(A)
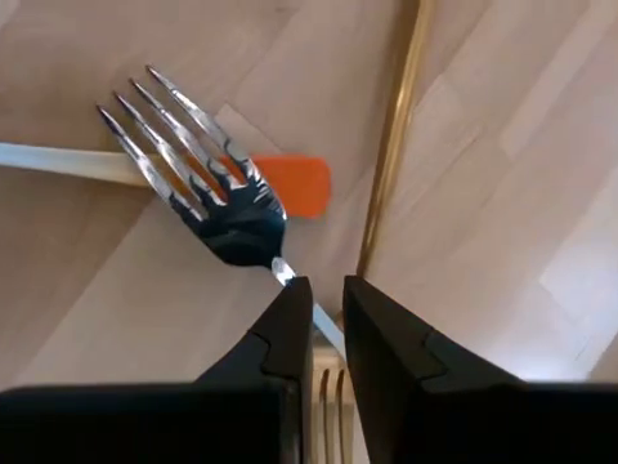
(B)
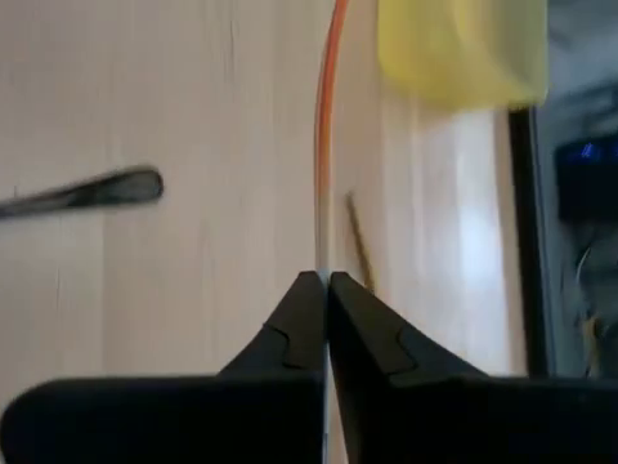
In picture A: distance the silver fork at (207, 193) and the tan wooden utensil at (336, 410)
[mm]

89

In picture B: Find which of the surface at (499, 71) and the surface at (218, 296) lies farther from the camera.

surface at (499, 71)

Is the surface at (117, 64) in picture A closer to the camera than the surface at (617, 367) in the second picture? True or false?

True

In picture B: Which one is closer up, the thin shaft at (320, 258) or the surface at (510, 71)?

thin shaft at (320, 258)

